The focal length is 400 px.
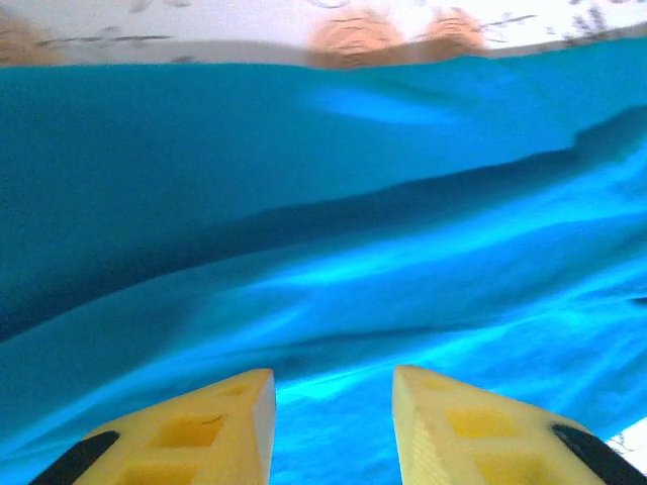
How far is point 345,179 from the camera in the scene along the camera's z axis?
0.446ft

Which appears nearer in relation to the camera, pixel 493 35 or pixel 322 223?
pixel 322 223

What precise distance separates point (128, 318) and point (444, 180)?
0.117 meters

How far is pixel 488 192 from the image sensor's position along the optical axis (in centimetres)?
15.0

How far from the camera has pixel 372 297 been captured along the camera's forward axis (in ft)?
0.472

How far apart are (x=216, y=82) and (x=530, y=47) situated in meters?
0.132

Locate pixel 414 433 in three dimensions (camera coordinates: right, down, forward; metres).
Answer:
(0.016, 0.035, 0.072)

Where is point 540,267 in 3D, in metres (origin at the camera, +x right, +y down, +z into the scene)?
(0.091, 0.010, 0.168)

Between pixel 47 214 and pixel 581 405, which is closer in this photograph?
pixel 47 214

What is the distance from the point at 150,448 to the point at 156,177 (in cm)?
7.9

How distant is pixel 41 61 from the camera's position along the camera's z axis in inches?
4.11

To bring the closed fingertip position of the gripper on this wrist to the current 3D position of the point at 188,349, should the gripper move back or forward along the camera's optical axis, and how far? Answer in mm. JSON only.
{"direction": "forward", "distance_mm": 26}

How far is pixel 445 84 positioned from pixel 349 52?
0.036 metres

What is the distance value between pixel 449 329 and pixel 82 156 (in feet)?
0.449

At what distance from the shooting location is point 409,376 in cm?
8.3

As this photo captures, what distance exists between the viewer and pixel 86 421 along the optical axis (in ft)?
0.380

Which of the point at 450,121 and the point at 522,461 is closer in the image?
the point at 522,461

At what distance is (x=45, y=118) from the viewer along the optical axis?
0.104 meters

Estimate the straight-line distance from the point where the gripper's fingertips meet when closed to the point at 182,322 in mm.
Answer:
52

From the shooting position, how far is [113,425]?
67 mm

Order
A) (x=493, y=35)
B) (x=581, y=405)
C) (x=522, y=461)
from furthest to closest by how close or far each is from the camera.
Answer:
1. (x=581, y=405)
2. (x=493, y=35)
3. (x=522, y=461)

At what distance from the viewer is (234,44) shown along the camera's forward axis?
0.121 meters

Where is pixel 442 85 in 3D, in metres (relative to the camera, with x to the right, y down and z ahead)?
(0.041, -0.056, 0.139)

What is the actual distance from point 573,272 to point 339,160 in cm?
11.8

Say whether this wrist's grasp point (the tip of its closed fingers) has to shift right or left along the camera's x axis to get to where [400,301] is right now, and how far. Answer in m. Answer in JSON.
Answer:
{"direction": "right", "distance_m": 0.026}

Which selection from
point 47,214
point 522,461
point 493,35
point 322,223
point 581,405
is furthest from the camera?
point 581,405

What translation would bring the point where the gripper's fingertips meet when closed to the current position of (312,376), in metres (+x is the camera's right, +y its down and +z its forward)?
(-0.007, 0.012, 0.044)
